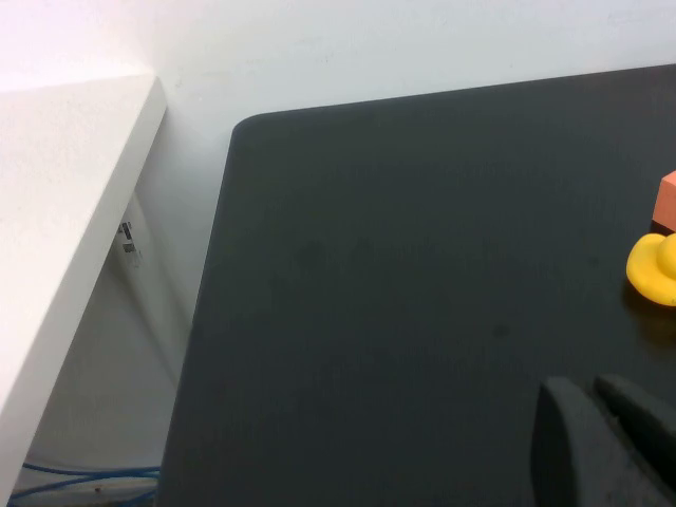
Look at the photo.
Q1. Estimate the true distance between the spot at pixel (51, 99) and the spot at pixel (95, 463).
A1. approx. 617 mm

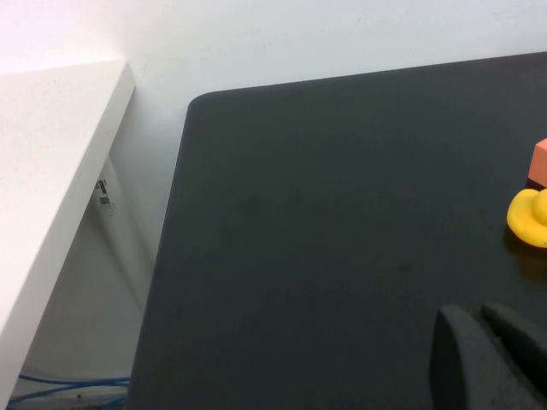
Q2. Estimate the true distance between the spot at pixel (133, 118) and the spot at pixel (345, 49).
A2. approx. 307 mm

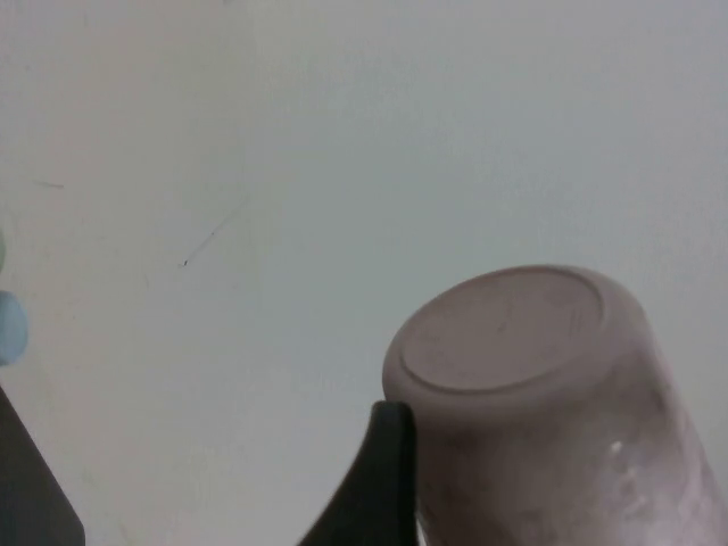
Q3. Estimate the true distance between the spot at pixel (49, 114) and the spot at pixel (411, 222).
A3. approx. 338 mm

